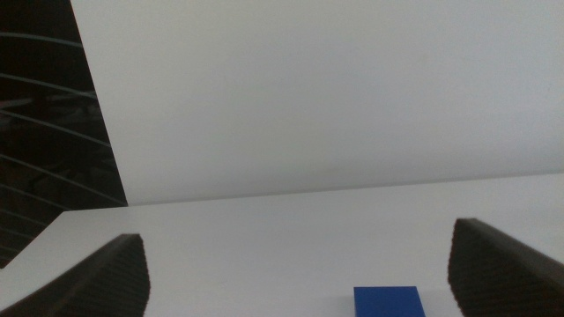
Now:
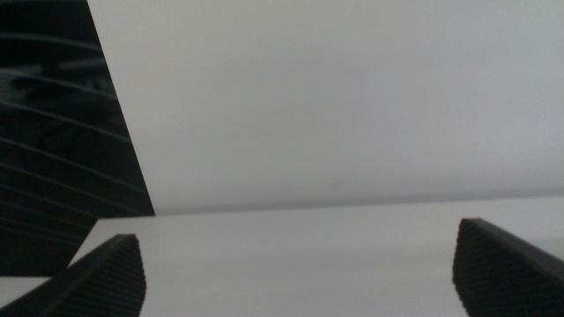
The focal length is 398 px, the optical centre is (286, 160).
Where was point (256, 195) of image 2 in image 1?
[242, 183]
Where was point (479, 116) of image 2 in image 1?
[486, 85]
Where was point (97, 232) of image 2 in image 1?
[59, 224]
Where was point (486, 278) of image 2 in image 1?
on the gripper
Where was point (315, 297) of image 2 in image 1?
[309, 272]
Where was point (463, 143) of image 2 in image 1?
[470, 117]
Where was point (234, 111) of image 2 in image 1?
[217, 82]
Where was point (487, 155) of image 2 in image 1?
[497, 131]
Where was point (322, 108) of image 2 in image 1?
[313, 78]
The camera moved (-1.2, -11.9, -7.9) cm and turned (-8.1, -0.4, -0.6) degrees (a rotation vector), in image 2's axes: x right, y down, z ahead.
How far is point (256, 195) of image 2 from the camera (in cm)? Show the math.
Match in image 1: (242, 183)
Lens distortion: small
With the camera's turn undone = (242, 183) rotated by (8.1, 0.4, 0.6) degrees = (245, 126)
Parallax in y = 126 - 195 = -69 px
Pixels from centre = 126 - 160 = -34 px
Depth = (focal length * move down - pixels from centre * move ahead) / parallax = (398 * (-11.9) - (-34) * (-7.9)) / (-69) = (-4736.2 - 268.6) / (-69) = -5004.8 / (-69) = 72.5 cm
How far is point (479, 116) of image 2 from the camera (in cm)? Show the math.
Match in image 1: (486, 85)
Lens distortion: small
With the camera's turn undone = (486, 85) rotated by (8.1, 0.4, 0.6) degrees = (498, 27)
Parallax in y = 27 - 116 = -89 px
Pixels from centre = 27 - 160 = -133 px
Depth = (focal length * move down - pixels from centre * move ahead) / parallax = (398 * (-11.9) - (-133) * (-7.9)) / (-89) = (-4736.2 - 1050.7) / (-89) = -5786.9 / (-89) = 65.0 cm
